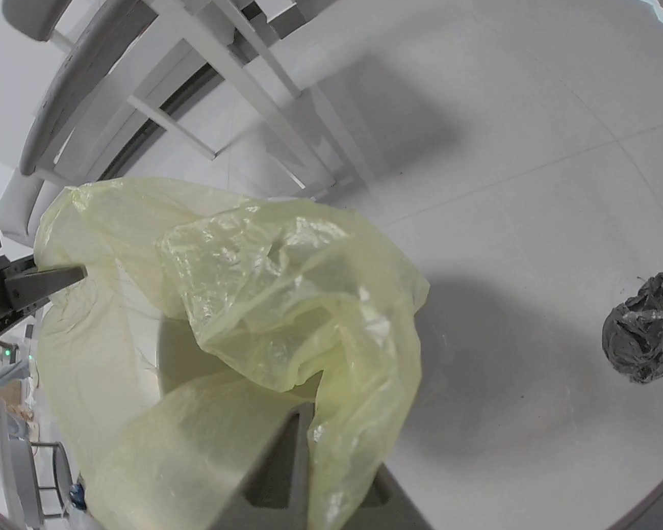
Measured from the camera, the point at (509,104) is 376 mm away.
The point at (439,207) appears at a camera distance of 387 mm.
The depth of the point at (339,67) is 631 mm.
In this photo, of the point at (531,210) and the point at (218,99), the one closer to the camera is the point at (531,210).
Taking depth into account, the point at (495,271) and the point at (531,210) are 105 mm apart.
Compared with the point at (495,271), the point at (482,114) is farther from the lens by 71 mm.
Straight-line distance, the point at (218,99) to the point at (339,67): 614 mm.
